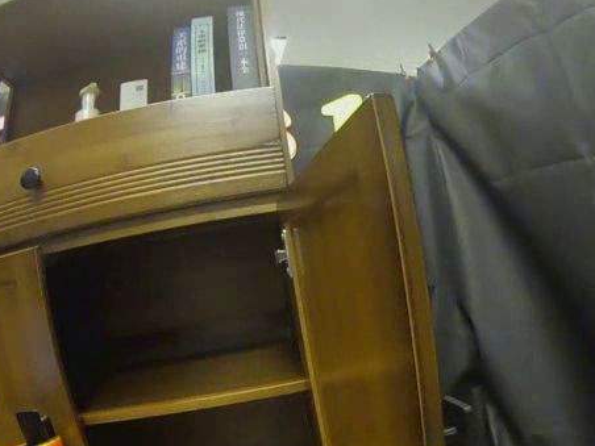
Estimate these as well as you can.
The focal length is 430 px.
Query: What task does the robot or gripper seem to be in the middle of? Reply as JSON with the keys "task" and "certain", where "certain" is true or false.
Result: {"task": "opening or closing a cabinet door, or reaching into the cabinet", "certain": false}
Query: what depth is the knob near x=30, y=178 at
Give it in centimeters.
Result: 41.4
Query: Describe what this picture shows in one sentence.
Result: A tilted view of a brown wooden cabinet with an open door and an empty-looking compartment, a shelf above holding books and a pump bottle, and dark sheeting hanging to the right.
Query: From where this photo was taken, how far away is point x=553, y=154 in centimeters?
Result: 82.8
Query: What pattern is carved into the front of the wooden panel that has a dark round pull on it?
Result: Parallel horizontal grooves
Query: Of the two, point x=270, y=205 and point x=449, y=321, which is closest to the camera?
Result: point x=270, y=205
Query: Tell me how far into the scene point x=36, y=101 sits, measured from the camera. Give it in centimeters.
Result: 82.0
